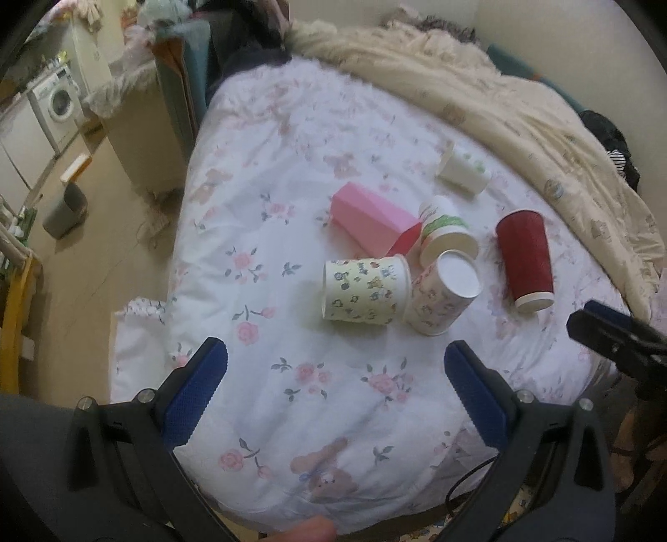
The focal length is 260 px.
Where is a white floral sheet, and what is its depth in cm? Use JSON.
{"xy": [348, 424], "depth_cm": 19.2}
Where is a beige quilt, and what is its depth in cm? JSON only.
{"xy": [520, 119], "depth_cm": 48.5}
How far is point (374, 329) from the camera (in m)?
0.250
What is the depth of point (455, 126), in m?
0.490
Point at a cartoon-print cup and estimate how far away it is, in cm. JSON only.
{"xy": [369, 290], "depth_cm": 21.0}
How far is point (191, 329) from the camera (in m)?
0.205
